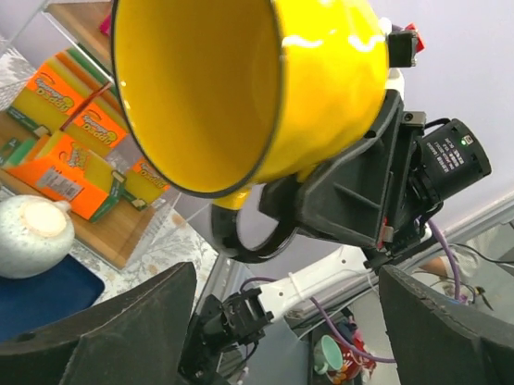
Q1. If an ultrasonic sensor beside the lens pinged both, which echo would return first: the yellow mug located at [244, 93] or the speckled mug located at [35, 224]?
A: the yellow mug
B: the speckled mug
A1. A

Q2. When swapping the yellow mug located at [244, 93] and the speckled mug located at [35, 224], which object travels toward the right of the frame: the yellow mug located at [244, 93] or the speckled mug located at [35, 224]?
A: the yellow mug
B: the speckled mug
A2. B

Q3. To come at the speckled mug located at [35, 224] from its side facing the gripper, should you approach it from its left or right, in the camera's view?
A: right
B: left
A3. A

